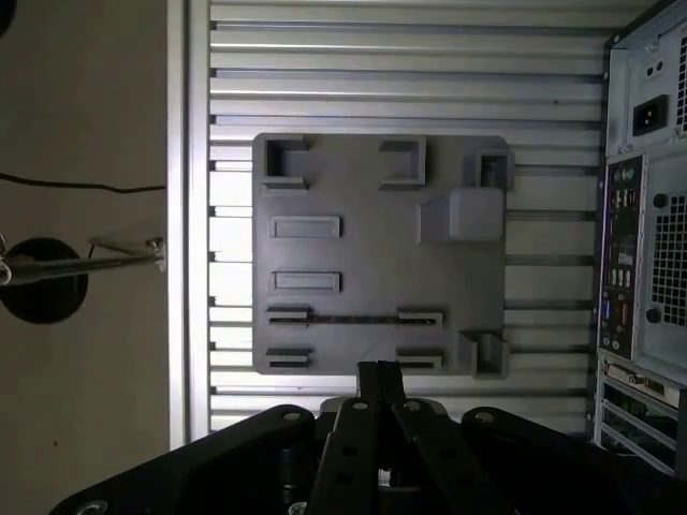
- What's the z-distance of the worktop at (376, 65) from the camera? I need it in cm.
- Roughly 36 centimeters from the viewpoint.
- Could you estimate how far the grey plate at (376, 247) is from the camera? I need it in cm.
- It's 36 centimeters away.
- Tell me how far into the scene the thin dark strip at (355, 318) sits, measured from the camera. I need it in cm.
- The depth is 36 centimeters.
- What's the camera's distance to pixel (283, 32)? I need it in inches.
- Depth: 14 inches.
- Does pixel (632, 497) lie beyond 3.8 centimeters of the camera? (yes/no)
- yes
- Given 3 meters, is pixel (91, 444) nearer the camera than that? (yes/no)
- yes
